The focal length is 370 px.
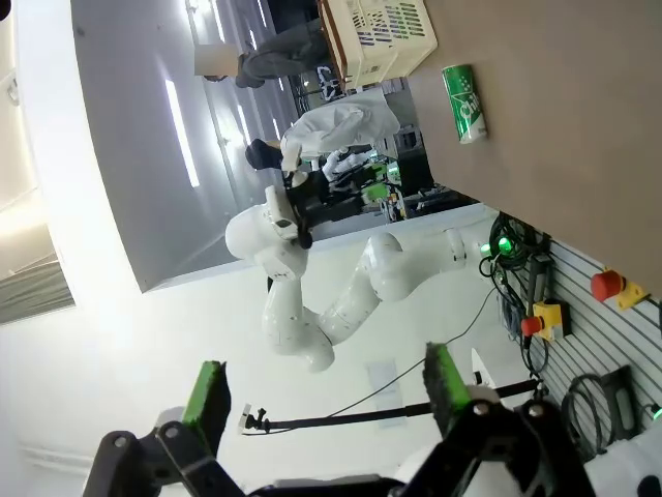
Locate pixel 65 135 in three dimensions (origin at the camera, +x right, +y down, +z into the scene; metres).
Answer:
(-1.588, -0.717, 1.740)

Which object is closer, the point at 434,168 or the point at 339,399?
the point at 434,168

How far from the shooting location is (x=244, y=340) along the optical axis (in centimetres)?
206.5

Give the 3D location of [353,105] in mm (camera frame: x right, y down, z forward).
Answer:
(112, -778, 1821)

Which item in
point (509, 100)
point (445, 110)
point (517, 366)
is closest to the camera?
point (509, 100)

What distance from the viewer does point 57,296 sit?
2.275m

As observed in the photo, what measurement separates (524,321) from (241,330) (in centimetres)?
165.5

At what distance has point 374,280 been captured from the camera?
93.2 cm

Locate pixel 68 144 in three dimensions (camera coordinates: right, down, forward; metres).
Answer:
(-1.564, -0.659, 1.756)

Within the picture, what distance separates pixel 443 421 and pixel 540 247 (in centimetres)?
73.7

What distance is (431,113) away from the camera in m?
0.896

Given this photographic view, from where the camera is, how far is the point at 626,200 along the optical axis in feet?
0.876

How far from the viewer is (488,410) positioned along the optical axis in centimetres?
10.1

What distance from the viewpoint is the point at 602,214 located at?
0.315 metres

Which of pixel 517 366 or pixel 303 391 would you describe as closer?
pixel 517 366

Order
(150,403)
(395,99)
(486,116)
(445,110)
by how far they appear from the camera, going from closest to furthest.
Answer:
(486,116) → (445,110) → (395,99) → (150,403)

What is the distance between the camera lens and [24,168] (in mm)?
2449

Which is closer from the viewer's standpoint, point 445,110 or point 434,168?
point 445,110

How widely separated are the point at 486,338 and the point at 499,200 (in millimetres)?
745

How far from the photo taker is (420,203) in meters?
3.149

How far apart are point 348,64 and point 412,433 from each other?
215.6cm

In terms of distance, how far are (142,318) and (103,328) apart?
0.354 metres

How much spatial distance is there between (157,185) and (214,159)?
1.095 m
